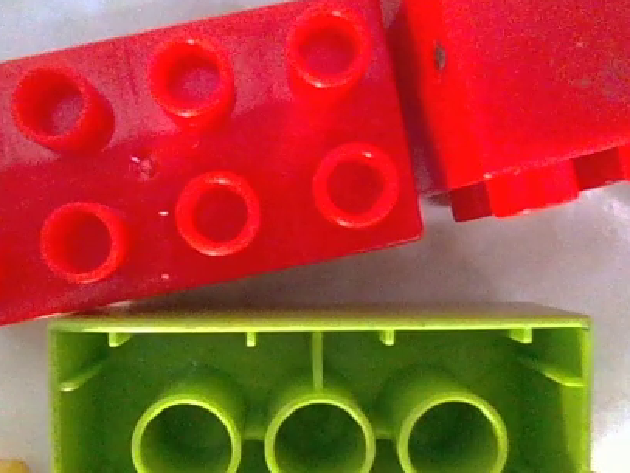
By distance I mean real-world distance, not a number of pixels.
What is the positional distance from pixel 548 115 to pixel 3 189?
61mm

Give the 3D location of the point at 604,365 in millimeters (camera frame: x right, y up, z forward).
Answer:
(45, -20, 96)

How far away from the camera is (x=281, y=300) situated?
9.3cm

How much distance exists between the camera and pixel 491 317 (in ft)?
0.245

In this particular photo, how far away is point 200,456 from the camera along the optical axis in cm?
8.1

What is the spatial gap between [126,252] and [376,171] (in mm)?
30

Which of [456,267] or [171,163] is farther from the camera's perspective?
[456,267]

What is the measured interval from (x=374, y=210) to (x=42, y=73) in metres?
0.041

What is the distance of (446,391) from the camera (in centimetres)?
7.5

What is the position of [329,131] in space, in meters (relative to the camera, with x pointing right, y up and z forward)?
(0.002, 0.012, 0.072)

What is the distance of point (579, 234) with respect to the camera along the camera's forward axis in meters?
0.096

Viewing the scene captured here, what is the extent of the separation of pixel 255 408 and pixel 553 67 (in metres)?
0.057

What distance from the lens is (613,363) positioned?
0.096 metres

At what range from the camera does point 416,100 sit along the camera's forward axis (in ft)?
0.244

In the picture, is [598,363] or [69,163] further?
[598,363]

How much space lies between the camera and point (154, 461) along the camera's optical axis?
0.074m

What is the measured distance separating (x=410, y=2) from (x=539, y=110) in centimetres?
1.8

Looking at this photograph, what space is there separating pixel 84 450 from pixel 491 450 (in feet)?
0.169

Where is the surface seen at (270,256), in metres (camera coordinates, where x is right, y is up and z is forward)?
(-0.005, -0.002, 0.071)

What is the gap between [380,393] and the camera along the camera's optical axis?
86 millimetres

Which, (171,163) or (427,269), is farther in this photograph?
(427,269)
